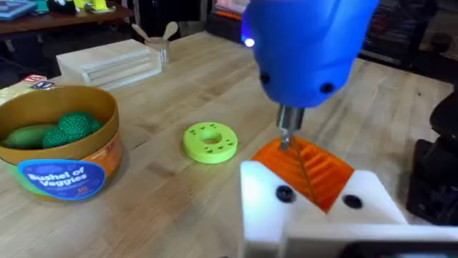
Q: Let's figure out how wide the green disc at pixel [209, 137] is. Answer in a sentence.
A: It's about 3.3 in across.
Q: need distance the orange ribbed wedge at pixel [328, 171] to the bucket at pixel [64, 172]
Tell me briefly.
A: 10.7 in or so.
Q: From the camera, how far is the orange ribbed wedge? Answer in a sentence.
A: The depth is 5.2 in.
Q: What's the distance to the bucket from the camera position? Tell me briefly.
A: Maybe 11.0 in.
